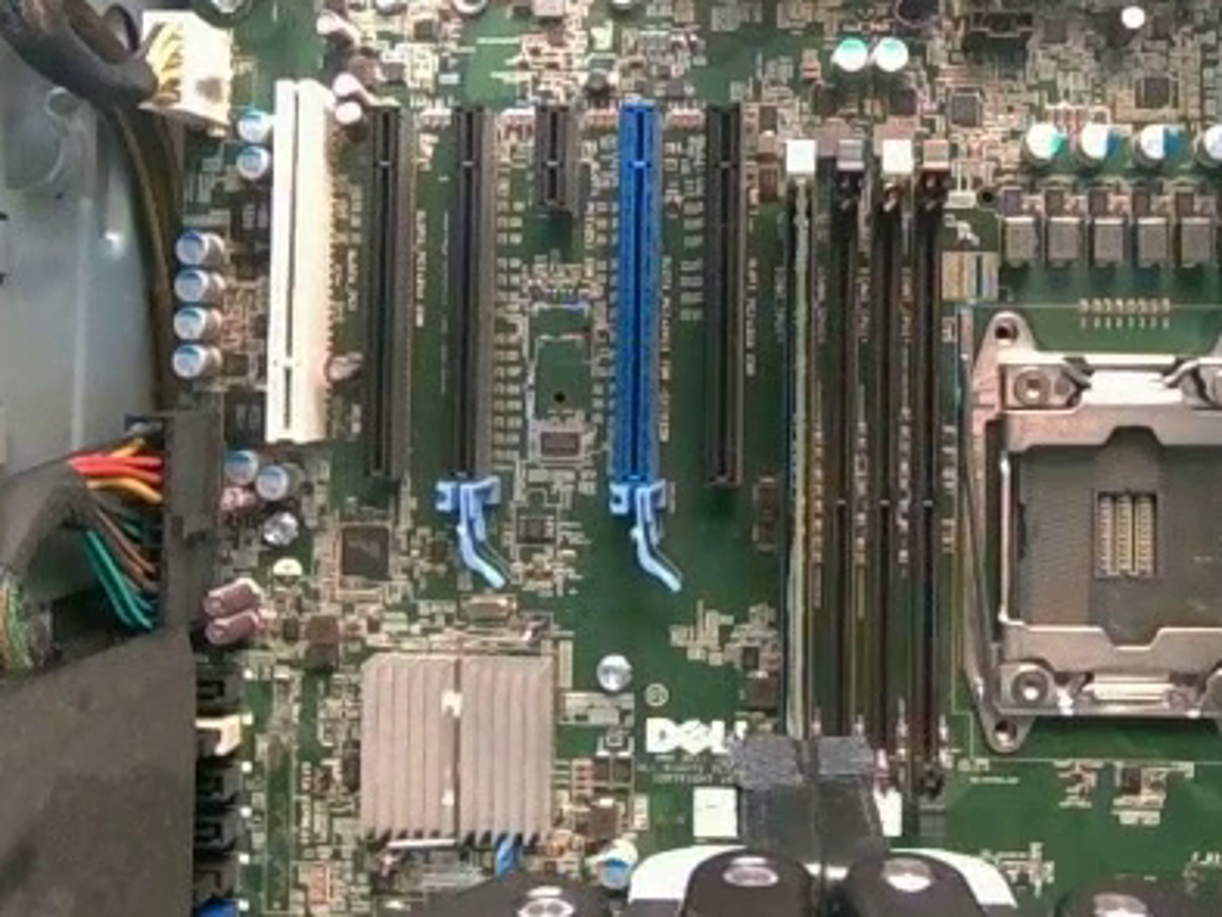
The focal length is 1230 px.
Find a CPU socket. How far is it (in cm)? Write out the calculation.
Pixel: (1130, 554)
Edge pixels: (1127, 715), (1135, 355)
Apparent span = sqrt((1135 - 1127)**2 + (715 - 355)**2) = 360 px
Real span ~ 8.4 cm
Depth = focal length * real span / apparent span = 1230 * 8.4 / 360 = 28.7 cm
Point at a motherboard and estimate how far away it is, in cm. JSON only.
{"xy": [956, 368], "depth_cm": 29.5}
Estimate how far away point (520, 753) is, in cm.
28.8
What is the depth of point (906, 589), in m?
0.292
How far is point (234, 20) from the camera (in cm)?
30.8
